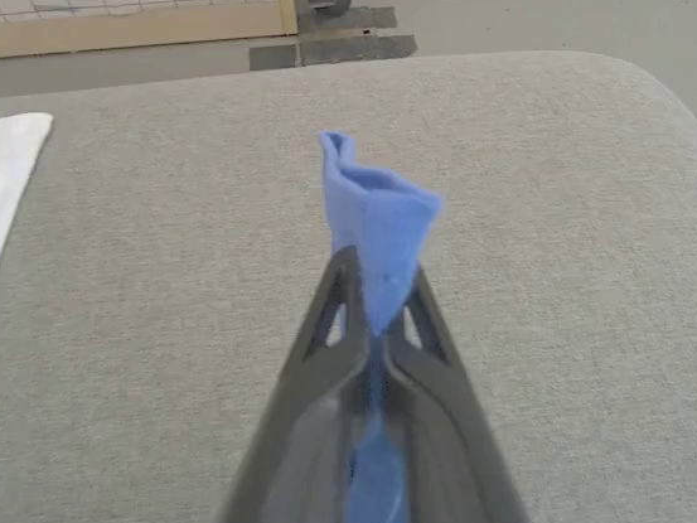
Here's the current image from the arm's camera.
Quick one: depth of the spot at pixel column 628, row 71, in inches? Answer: I'd estimate 16.3 inches.
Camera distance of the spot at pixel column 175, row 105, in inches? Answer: About 15.3 inches from the camera.
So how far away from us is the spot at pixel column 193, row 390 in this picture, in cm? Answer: I'd estimate 28.4 centimetres.
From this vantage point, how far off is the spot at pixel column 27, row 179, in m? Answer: It's roughly 0.351 metres from the lens.
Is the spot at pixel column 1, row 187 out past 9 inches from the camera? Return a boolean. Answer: True
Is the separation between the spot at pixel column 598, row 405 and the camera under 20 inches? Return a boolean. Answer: True
